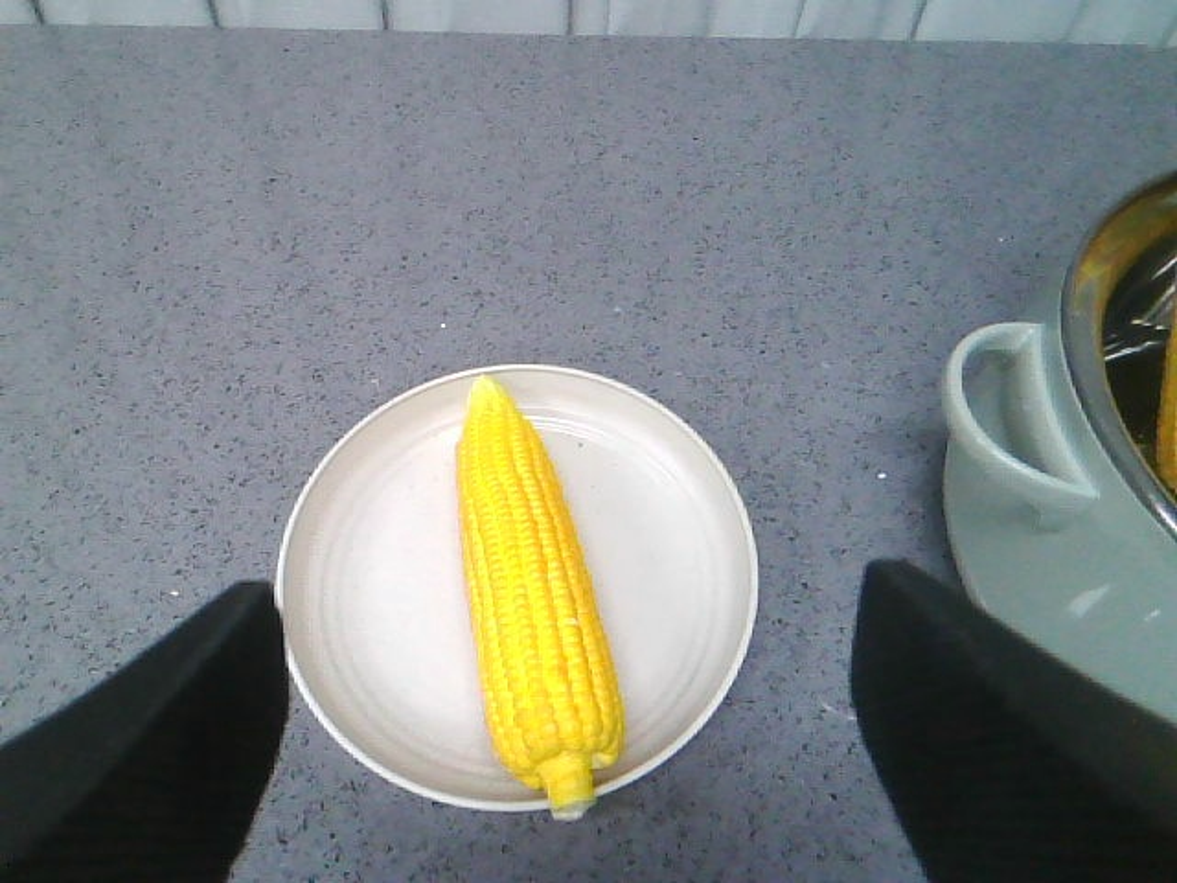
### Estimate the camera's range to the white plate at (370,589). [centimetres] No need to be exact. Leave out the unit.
38

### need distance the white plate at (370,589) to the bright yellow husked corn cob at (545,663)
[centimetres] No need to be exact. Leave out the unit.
10

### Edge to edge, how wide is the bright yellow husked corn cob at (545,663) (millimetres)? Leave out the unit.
46

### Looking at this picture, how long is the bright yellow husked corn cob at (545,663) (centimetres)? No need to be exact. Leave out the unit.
19

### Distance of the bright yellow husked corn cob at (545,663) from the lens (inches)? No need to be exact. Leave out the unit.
13

